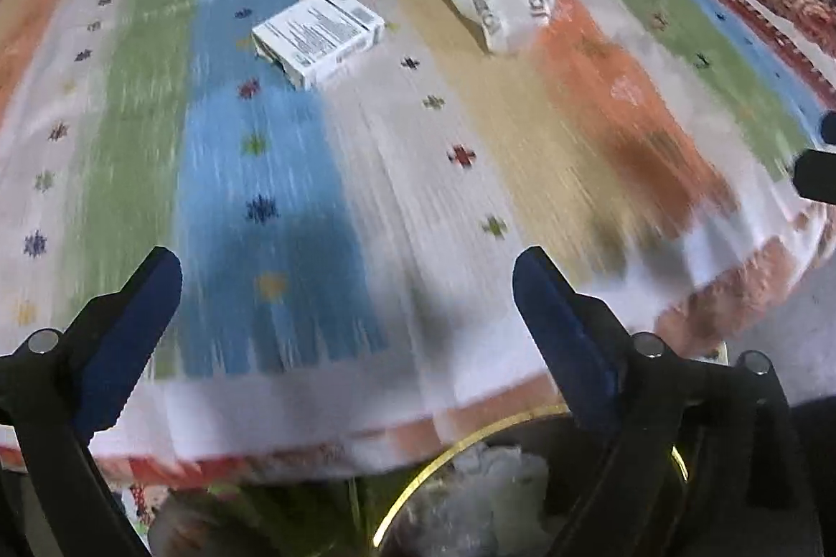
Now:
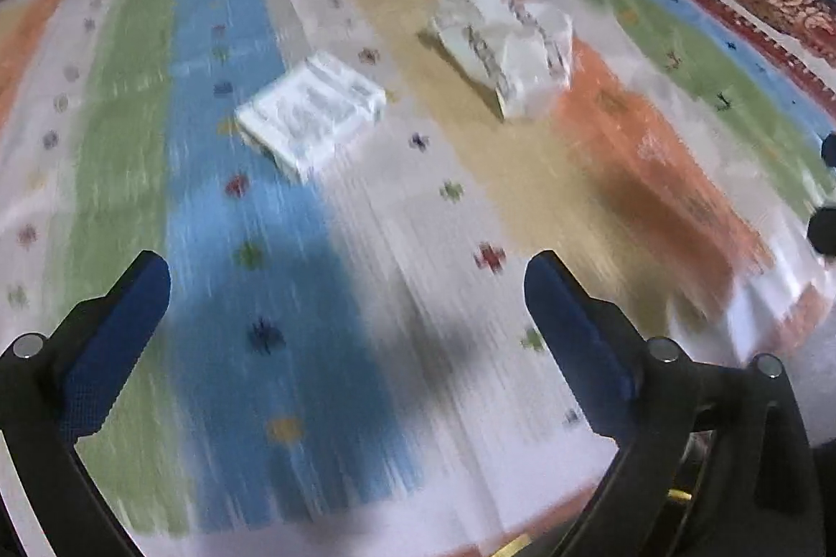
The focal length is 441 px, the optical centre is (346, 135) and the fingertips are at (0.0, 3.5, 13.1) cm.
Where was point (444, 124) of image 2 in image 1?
[434, 51]
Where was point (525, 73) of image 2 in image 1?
[509, 12]
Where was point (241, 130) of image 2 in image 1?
[256, 44]
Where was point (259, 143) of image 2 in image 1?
[271, 54]
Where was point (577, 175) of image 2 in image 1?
[549, 101]
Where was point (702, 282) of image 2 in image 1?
[661, 206]
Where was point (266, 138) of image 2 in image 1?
[277, 50]
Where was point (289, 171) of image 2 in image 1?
[295, 78]
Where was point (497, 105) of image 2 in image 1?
[483, 39]
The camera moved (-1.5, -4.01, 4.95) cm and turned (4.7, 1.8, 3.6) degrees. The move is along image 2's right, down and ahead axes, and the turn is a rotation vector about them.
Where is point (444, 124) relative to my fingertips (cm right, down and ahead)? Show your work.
Match in image 1: (434, 51)
Lens distortion: too large to triangulate
Estimated depth: about 35.0 cm
Right of the camera = (x - centre x) * depth / focal length = (444 - 346) * 35.0 / 441 = 7.8 cm
Down from the camera = (y - centre y) * depth / focal length = (124 - 135) * 35.0 / 441 = -0.9 cm
From the fingertips = (right, down, depth) - fingertips = (7.8, -0.9, 35.0) - (0.0, 3.5, 13.1) = (7.8, -4.4, 21.9) cm
Between the fingers? no
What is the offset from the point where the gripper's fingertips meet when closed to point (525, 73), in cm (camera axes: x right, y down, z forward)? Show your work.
Match in image 1: (509, 12)
Lens distortion: small
Without the rotation = (509, 12) rotated by (-4.7, -1.8, -3.6) degrees = (484, 42)
Shift in x = 484 - 525 = -41 px
Pixels from centre = 484 - 346 = 138 px
Depth = (focal length * move right - pixels from centre * move ahead) / shift = (441 * (-1.5) - 138 * 4.95) / (-41) = (-661.5 - 683.1) / (-41) = -1344.6 / (-41) = 32.8 cm
Right of the camera: about 14.2 cm
Down from the camera: about -4.9 cm
From the fingertips = (right, down, depth) - fingertips = (14.2, -4.9, 32.8) - (0.0, 3.5, 13.1) = (14.2, -8.4, 19.7) cm
Between the fingers? no
